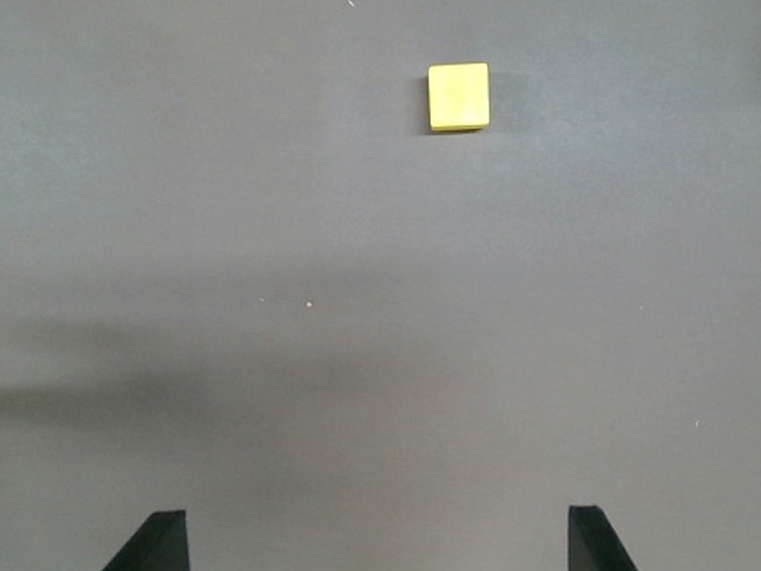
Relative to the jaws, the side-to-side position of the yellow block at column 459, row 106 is 5 cm to the right.
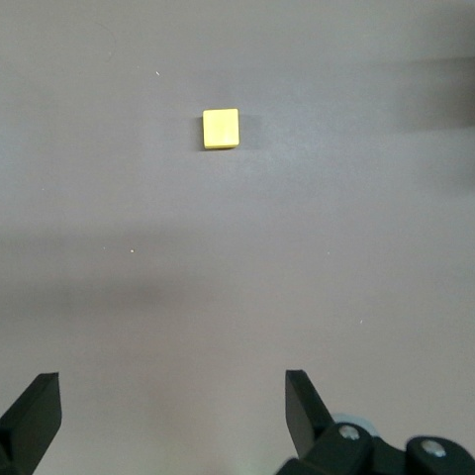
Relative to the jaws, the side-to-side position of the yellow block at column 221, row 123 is 5 cm to the right.
